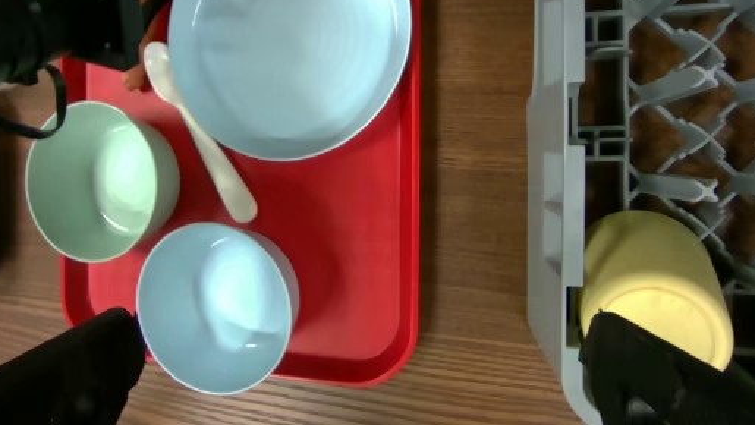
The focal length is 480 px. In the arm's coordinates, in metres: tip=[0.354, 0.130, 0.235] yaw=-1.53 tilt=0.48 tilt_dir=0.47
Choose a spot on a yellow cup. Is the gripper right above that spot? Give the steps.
Yellow cup: pixel (653, 283)
Going straight down, the gripper lands at: (437, 212)
Gap right in the image ≈ 0.099 m
Gap up in the image ≈ -0.017 m
Image right, in the arm's axes = (cos(yaw), sin(yaw)) = (cos(-1.53), sin(-1.53)) = (0.041, -0.999)
Image up, in the arm's axes = (-sin(yaw), cos(yaw)) = (0.999, 0.041)
Move = gap right × image right + gap up × image up = 0.099 × (0.041, -0.999) + (-0.017) × (0.999, 0.041) = (-0.013, -0.100) m
New position = tip + move = (0.354, 0.130) + (-0.013, -0.100) = (0.341, 0.030) m
Length of the move = √((-0.013)² + (-0.100)²) = 0.101 m
Lined up (within 0.02 m)? 0.101 ≥ 0.02, so no
